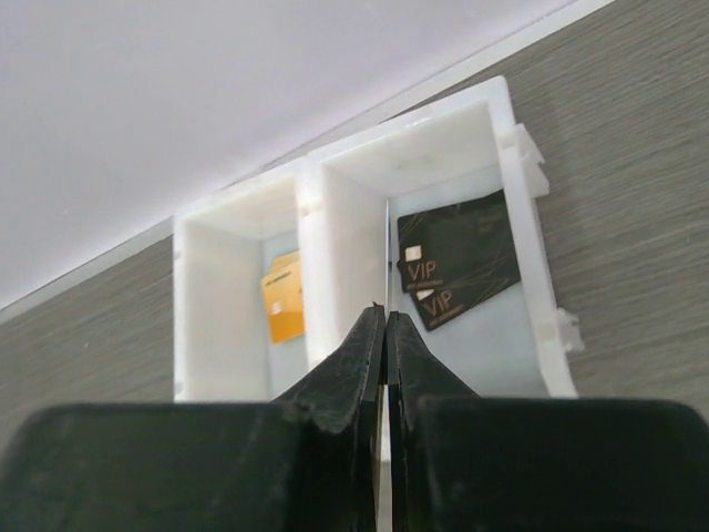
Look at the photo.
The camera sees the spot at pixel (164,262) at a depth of 0.469 m.
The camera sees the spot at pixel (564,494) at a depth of 0.029 m.
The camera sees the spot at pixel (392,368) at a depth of 0.097 m.
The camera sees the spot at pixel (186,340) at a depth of 0.322 m.
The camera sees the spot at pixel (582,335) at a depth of 0.257 m.
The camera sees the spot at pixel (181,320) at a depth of 0.326 m.
